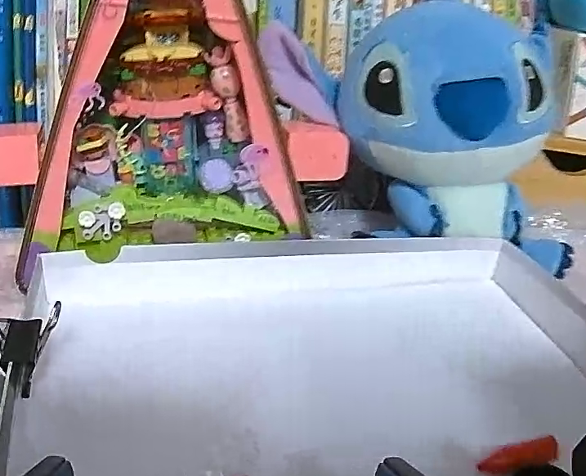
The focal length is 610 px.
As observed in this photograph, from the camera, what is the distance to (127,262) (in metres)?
0.330

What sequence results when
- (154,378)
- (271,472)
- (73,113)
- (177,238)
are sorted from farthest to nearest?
(177,238) → (73,113) → (154,378) → (271,472)

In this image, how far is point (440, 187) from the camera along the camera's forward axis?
0.388 meters

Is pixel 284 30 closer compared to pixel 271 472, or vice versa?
pixel 271 472

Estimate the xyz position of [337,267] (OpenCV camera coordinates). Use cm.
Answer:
(2.6, 1.7, 36.3)

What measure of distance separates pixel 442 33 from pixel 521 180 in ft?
0.624

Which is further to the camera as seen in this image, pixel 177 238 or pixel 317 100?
pixel 317 100

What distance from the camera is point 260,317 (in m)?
0.326

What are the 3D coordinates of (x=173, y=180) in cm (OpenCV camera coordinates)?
(-6.9, -3.4, 35.0)

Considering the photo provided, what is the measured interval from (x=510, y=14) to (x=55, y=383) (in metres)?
0.483

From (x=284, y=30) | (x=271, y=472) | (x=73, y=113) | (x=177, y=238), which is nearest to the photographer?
(x=271, y=472)

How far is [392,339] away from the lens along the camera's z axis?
1.052 feet

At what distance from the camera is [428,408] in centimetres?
27.2

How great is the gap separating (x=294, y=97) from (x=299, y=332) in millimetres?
159

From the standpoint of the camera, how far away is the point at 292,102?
38.9cm

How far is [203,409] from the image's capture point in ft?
0.838

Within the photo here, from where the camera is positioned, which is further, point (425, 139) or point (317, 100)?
point (317, 100)

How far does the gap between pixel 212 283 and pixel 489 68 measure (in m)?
0.205

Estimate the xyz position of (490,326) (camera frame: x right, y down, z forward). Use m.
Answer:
(0.117, 0.049, 0.345)

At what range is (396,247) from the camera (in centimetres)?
37.3

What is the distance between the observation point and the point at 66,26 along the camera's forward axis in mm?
385

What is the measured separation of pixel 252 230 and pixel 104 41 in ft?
0.464

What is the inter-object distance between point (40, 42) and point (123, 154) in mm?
121
